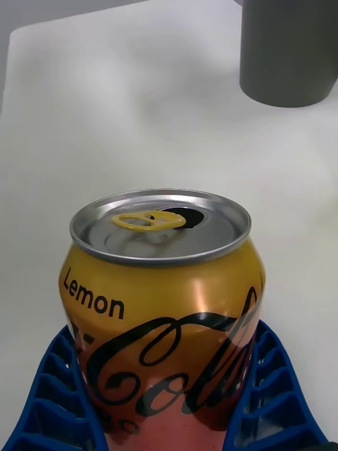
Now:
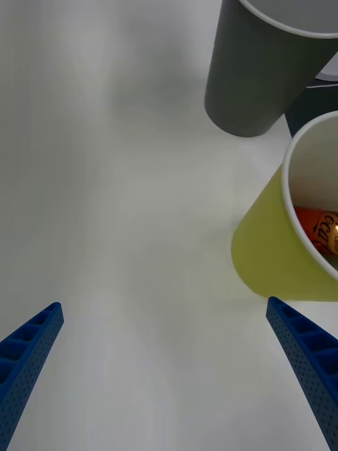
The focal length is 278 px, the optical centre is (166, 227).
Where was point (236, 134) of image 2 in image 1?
[293, 105]
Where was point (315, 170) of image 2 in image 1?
out of view
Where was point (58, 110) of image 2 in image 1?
[80, 134]
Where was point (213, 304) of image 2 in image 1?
out of view
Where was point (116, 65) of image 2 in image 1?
[134, 85]
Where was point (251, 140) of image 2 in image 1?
[314, 107]
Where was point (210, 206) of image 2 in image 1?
[301, 182]
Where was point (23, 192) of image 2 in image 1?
[52, 220]
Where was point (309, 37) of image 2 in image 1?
out of view
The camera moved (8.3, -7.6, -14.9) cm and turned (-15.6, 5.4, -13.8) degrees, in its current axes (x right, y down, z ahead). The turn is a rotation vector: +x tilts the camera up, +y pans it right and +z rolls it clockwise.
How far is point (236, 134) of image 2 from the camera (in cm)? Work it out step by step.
Match in image 1: (293, 105)
Lens distortion: small
Corrected for the turn = (293, 105) rotated by (15.6, -5.4, 13.8) degrees = (317, 47)
Shift in y = 47 - 134 = -87 px
Pixels from centre = 47 - 227 = -180 px
Depth = (focal length * move down - pixels from centre * move ahead) / shift = (278 * (-7.6) - (-180) * (-14.9)) / (-87) = (-2112.8 - 2682) / (-87) = -4794.8 / (-87) = 55.1 cm
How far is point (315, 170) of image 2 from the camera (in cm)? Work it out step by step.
Match in image 1: out of view, so can't triangulate
Estimated depth: about 36.4 cm
